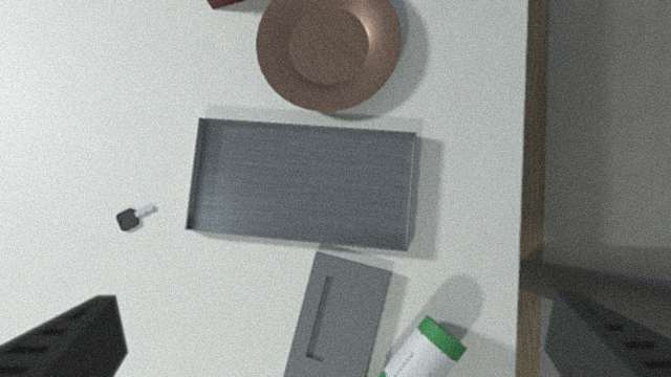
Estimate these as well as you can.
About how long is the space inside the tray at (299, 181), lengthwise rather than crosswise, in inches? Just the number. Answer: 9.1
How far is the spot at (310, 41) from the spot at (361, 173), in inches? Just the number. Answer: 6.2
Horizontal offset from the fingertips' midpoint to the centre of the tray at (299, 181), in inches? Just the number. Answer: 4.0
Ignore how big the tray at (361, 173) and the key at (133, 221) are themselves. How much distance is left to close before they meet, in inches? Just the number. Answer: 1.7
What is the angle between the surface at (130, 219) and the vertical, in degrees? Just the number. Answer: 89
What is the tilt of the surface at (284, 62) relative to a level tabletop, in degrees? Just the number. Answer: 25
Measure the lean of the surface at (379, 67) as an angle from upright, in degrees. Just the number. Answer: 75
